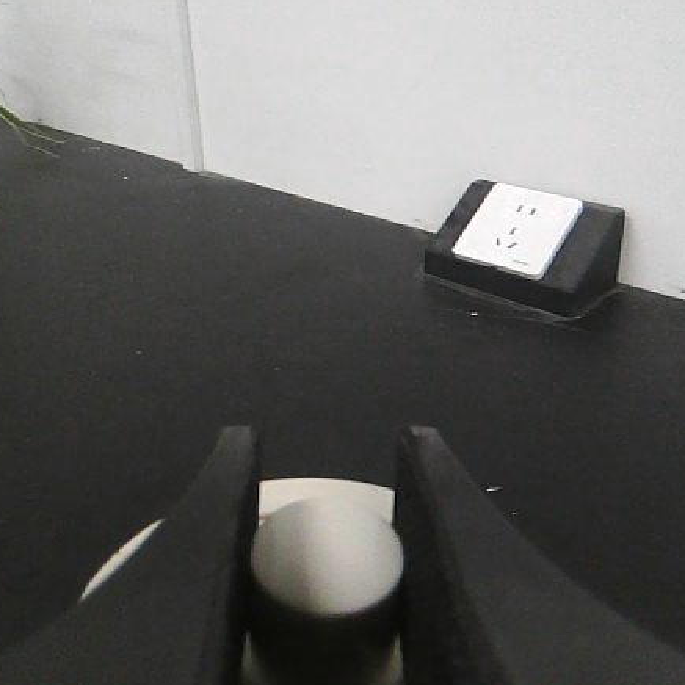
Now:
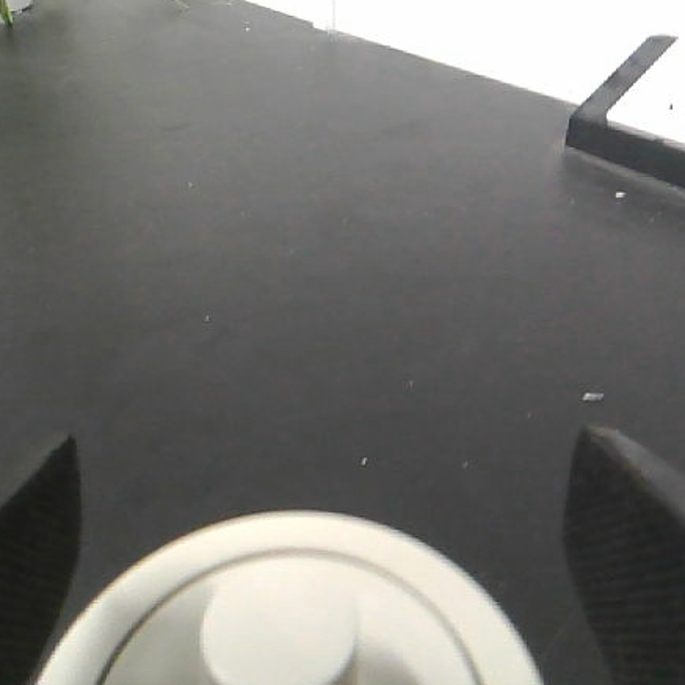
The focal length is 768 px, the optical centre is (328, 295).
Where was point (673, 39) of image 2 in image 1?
[491, 184]
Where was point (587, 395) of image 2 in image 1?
[491, 488]
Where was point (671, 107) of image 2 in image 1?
[498, 241]
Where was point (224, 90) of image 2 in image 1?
[130, 248]
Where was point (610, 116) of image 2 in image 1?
[455, 250]
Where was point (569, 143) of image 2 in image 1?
[427, 271]
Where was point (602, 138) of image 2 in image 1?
[452, 267]
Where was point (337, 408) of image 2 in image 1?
hidden
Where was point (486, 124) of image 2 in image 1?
[360, 258]
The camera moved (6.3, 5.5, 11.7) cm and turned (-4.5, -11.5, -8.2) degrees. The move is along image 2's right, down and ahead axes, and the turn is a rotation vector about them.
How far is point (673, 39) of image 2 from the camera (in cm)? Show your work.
In image 1: (491, 184)
Lens distortion: small
Corrected for the turn = (491, 184) rotated by (4.5, 11.5, 8.2) degrees = (685, 150)
Parallax in y = 150 - 39 = 111 px
Pixels from centre = 150 - 295 = -145 px
Depth = (focal length * move down - pixels from centre * move ahead) / parallax = (768 * 5.5 - (-145) * 11.7) / 111 = (4224 - (-1696.5)) / 111 = 5920.5 / 111 = 53.3 cm
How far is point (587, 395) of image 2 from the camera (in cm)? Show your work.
In image 1: (491, 488)
Lens distortion: small
Corrected for the turn = (491, 488) rotated by (4.5, 11.5, 8.2) degrees = (629, 468)
Parallax in y = 468 - 395 = 73 px
Pixels from centre = 468 - 295 = 173 px
Depth = (focal length * move down - pixels from centre * move ahead) / parallax = (768 * 5.5 - 173 * 11.7) / 73 = (4224 - 2024.1) / 73 = 2199.9 / 73 = 30.1 cm
